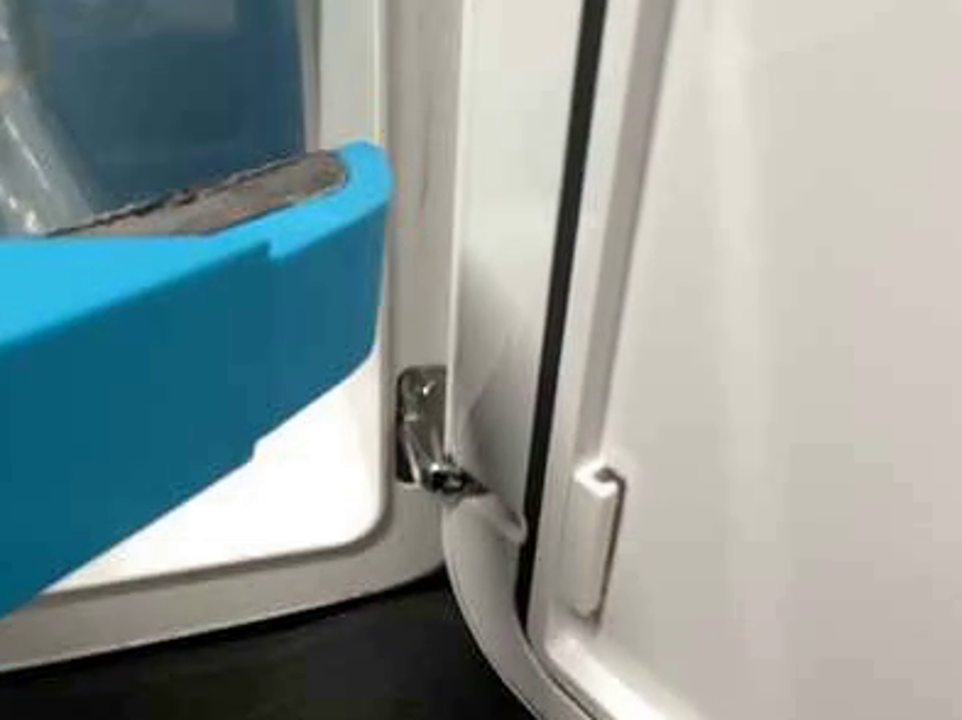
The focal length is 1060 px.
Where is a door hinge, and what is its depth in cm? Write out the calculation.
Pixel: (424, 464)
Edges: (404, 372), (443, 493)
Span in pixels = √((443 − 404)² + (493 − 372)²) = 127 px
Physical span ≈ 2.8 cm
Distance = focal length × physical span / span in pixels = 1060 × 2.8 / 127 = 23.4 cm
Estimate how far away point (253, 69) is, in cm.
39.9
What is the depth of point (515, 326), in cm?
19.9
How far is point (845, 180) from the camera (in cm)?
13.8
